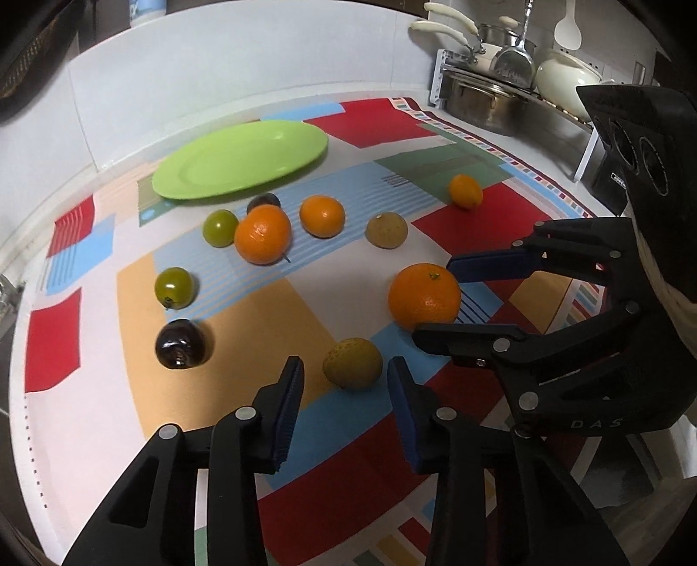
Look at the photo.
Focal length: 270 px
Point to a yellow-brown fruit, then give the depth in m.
(352, 364), 0.115 meters
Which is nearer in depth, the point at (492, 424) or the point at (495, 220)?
point at (492, 424)
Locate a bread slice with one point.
bread slice not found
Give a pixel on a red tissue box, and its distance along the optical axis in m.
not visible
